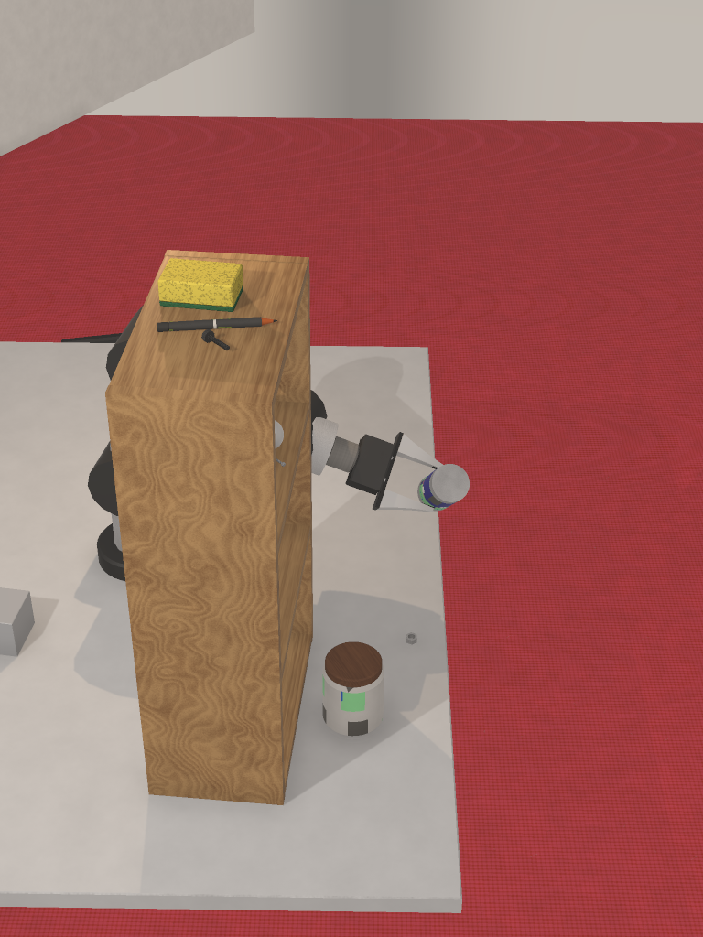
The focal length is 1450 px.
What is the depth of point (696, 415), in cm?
433.5
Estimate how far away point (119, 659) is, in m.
2.124
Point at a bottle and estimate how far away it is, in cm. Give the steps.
Pixel: (444, 487)
Edges: (433, 472), (453, 502)
Span in the image = √((453 - 433)² + (502 - 472)²) = 36 px
Real span ≈ 5.2 cm
Distance from the camera = focal length × real span / span in the image = 1450 × 5.2 / 36 = 209.4 cm
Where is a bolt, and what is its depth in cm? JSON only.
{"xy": [210, 338], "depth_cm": 162.2}
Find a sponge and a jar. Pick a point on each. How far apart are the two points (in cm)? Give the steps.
Sponge: pixel (200, 285), depth ≈ 167.2 cm
Jar: pixel (352, 688), depth ≈ 194.8 cm
Offset in the image plane ≈ 53.7 cm
Depth offset = 194.8 - 167.2 = 27.6 cm
Distance = √(offset in the image plane² + depth offset²) = √(53.7² + 27.6²) = 60.4 cm
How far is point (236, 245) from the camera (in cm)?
520.1
